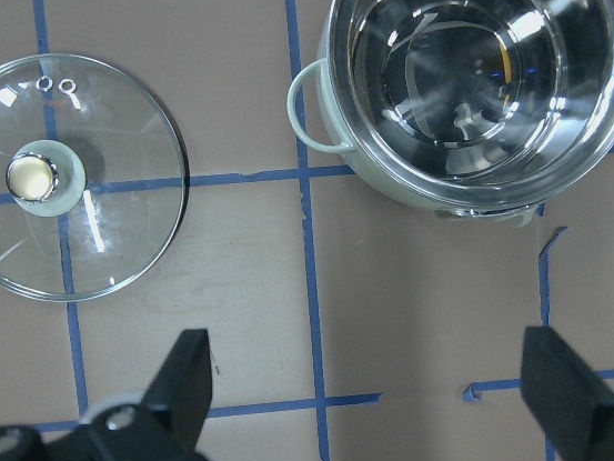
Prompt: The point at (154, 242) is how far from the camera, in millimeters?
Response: 519

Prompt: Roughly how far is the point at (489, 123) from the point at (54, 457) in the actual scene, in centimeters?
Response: 44.9

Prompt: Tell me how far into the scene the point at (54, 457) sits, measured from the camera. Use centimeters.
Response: 9.9

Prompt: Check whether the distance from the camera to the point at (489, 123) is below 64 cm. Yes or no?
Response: yes

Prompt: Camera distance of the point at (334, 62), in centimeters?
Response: 37.0

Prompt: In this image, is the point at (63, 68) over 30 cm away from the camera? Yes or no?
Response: yes

